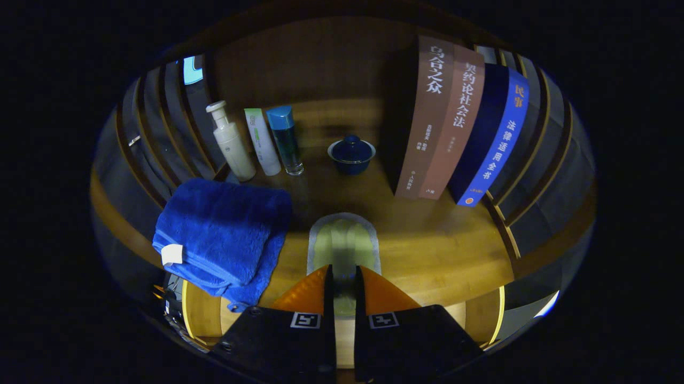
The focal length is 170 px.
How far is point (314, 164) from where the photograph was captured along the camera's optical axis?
32.6 centimetres

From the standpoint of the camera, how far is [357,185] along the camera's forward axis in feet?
0.921

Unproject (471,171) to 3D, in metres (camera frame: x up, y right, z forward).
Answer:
(0.045, 0.177, 0.200)

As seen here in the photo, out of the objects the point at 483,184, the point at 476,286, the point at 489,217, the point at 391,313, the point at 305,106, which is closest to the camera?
the point at 391,313

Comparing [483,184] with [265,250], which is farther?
[483,184]

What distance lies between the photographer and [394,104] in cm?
27.7

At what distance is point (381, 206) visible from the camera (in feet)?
0.819

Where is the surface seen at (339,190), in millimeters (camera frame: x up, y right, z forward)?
(17, -12, 276)

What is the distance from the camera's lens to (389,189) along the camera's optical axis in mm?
274

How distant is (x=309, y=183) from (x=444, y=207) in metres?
0.225

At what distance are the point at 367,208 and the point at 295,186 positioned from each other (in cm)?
12.8

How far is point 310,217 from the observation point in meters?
0.239

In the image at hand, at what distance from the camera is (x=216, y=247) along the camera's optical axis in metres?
0.141

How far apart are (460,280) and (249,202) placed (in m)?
0.279

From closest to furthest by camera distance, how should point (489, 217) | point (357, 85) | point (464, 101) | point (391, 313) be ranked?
1. point (391, 313)
2. point (464, 101)
3. point (489, 217)
4. point (357, 85)

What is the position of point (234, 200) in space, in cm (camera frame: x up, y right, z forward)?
(-0.2, -13.5, 18.2)

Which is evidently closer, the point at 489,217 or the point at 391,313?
the point at 391,313

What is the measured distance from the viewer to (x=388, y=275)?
17.8 centimetres

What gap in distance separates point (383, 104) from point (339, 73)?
0.109m

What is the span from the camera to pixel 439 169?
20.6 centimetres

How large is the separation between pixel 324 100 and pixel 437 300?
1.300 feet

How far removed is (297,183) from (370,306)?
0.840ft

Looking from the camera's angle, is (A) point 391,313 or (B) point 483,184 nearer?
(A) point 391,313
